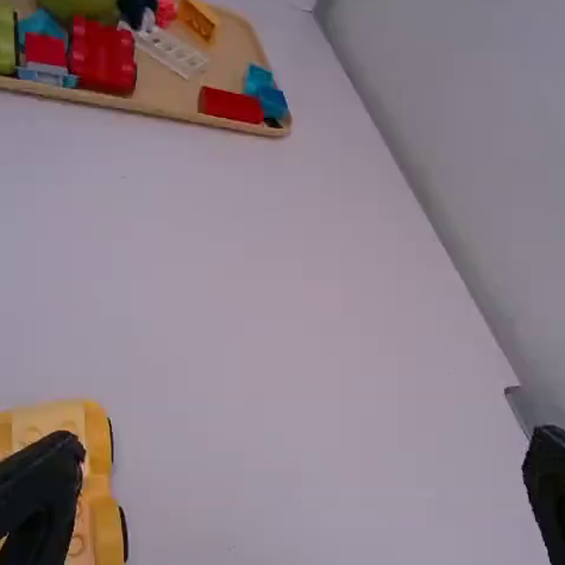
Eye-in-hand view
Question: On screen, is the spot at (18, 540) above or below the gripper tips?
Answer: Below.

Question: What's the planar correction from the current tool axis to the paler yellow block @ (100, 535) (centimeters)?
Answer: Left by 9.6cm and down by 12.7cm.

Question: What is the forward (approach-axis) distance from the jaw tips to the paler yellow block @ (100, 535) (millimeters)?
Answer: Approx. 72mm.

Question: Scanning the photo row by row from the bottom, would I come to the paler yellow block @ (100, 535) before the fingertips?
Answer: Yes.

